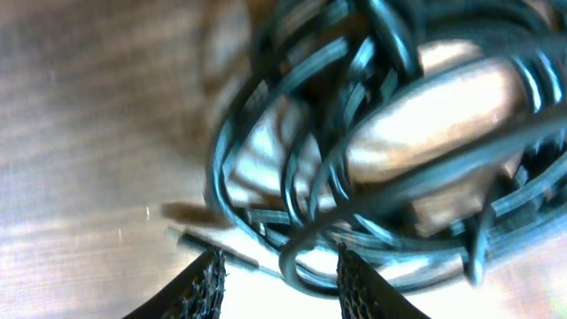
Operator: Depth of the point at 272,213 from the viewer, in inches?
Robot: 4.9
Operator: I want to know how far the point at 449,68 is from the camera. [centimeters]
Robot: 8.7
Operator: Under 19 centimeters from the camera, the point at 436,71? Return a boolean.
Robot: true
